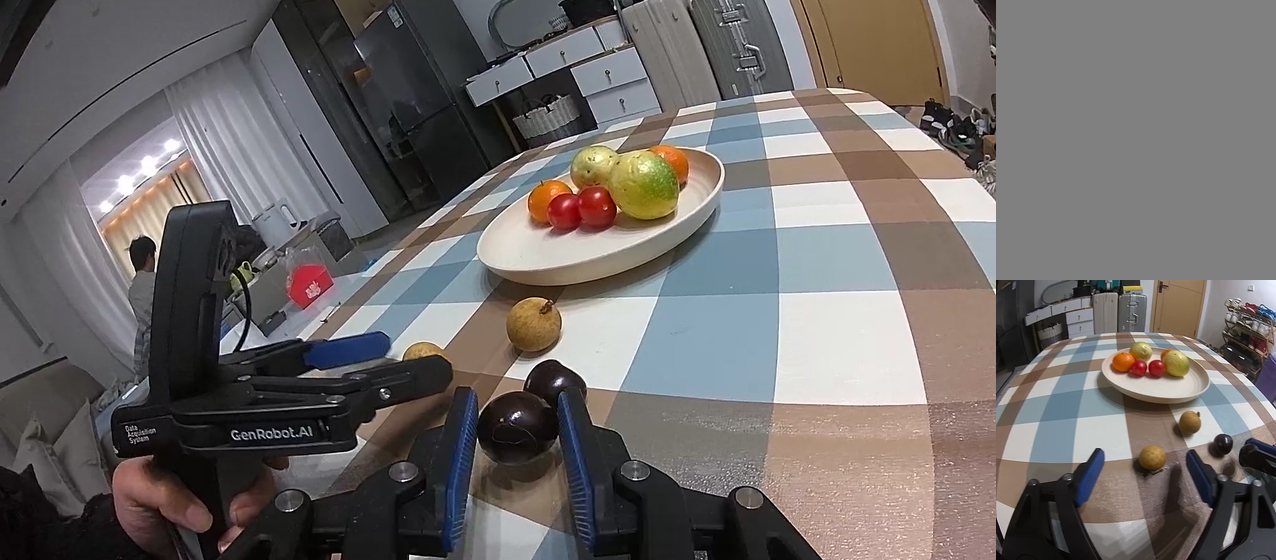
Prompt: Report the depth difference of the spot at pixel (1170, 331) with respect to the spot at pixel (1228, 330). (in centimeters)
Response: 87.9

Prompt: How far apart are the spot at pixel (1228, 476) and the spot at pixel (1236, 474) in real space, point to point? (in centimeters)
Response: 1.4

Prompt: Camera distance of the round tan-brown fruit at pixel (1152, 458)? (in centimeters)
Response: 11.1

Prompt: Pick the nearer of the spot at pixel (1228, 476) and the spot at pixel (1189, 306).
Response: spot at pixel (1228, 476)

